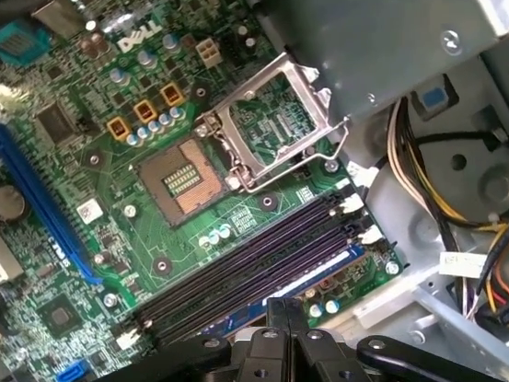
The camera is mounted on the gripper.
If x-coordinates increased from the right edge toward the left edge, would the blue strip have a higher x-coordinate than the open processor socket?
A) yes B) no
B

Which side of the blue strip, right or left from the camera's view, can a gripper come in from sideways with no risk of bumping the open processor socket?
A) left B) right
B

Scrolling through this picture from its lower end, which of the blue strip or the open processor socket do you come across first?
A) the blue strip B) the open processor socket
A

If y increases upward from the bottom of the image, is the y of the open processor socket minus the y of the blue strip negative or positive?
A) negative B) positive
B

